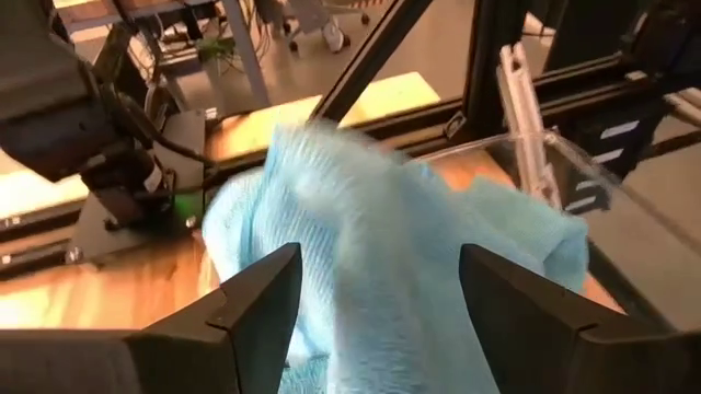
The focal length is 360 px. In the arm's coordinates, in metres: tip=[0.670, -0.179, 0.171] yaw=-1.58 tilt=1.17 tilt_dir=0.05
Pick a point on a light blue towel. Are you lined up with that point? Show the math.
Light blue towel: at (370, 324)
Going straight down, the gripper lands at: (393, 316)
Offset right in the picture ≈ -0.009 m
Offset up in the picture ≈ -0.002 m
Picture right, in the arm's axes = (cos(yaw), sin(yaw)) = (cos(-1.58), sin(-1.58)) = (-0.009, -1.000)
Picture up, in the arm's axes = (-sin(yaw), cos(yaw)) = (1.000, -0.009)
Move = offset right × picture right + offset up × picture up = -0.009 × (-0.009, -1.000) + (-0.002) × (1.000, -0.009) = (-0.002, 0.009) m
New position = tip + move = (0.670, -0.179) + (-0.002, 0.009) = (0.668, -0.170) m
Length of the move = √((-0.002)² + 0.009²) = 0.009 m
Lined up (within 0.02 m)? 0.009 < 0.02, so yes
